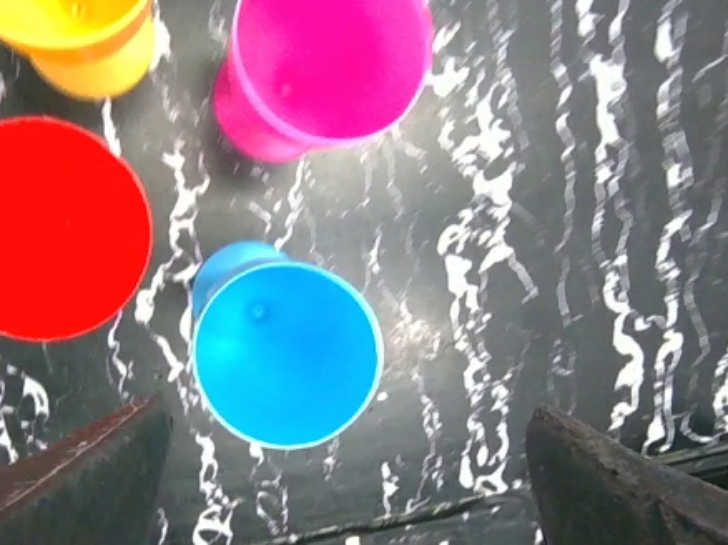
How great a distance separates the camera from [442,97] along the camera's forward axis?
0.461 metres

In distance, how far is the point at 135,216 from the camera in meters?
0.276

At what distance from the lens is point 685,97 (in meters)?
0.518

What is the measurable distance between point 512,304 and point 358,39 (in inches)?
9.59

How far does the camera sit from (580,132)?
1.625 feet

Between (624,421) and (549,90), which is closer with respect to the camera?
(549,90)

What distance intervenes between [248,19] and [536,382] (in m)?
0.344

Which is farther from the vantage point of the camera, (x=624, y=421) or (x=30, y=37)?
(x=624, y=421)

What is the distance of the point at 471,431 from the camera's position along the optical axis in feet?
1.627

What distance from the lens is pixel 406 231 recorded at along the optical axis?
1.521 ft

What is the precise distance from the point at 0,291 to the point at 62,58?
9.9 centimetres

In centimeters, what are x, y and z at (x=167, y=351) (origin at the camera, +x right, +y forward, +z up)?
(-13.0, 42.4, -5.2)

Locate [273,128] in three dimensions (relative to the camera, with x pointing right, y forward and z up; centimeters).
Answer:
(-3.9, 28.3, 6.1)

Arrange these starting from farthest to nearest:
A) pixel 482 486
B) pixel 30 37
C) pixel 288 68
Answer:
pixel 482 486 > pixel 288 68 > pixel 30 37

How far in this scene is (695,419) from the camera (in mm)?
559

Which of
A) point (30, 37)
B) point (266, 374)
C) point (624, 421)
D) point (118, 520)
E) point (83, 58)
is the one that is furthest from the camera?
point (624, 421)

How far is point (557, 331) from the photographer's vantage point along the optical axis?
50.8 centimetres

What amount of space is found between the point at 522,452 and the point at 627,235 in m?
0.190

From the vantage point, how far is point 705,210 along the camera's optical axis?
53.6cm

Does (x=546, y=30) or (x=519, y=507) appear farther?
(x=519, y=507)

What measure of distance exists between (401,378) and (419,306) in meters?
0.054

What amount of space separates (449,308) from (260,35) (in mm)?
234

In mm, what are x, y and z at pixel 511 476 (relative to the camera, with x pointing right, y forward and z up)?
(118, 511, -163)
